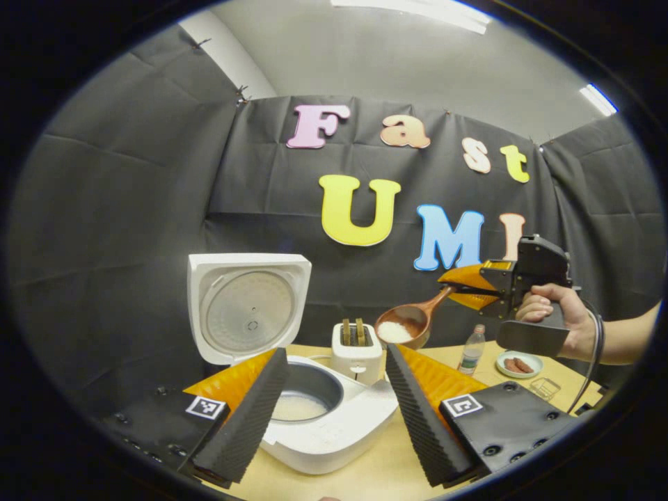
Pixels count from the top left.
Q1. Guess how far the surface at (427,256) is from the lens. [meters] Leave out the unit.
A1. 0.915

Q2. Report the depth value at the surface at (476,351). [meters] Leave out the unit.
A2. 0.507

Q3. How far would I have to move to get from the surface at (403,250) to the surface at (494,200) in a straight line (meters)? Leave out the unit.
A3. 0.602

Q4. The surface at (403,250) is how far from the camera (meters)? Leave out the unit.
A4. 0.921

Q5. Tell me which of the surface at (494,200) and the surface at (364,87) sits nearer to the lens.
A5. surface at (494,200)

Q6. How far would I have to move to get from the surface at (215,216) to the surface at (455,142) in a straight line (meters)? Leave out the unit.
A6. 1.272

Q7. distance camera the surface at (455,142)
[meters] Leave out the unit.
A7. 0.914

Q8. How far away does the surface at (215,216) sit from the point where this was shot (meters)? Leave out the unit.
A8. 0.908

